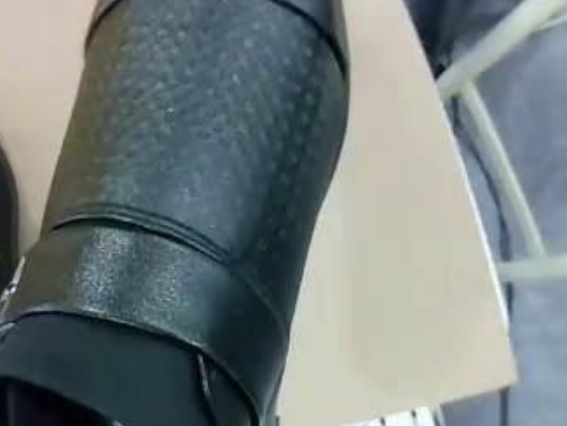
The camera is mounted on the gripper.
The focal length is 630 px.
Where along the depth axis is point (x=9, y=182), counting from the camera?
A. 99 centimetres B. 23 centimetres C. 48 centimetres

C

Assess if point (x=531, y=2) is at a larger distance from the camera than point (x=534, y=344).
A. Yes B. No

B

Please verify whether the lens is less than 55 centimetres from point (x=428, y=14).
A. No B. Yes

A

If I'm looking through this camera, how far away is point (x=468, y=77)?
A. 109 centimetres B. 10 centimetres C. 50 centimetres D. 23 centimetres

A

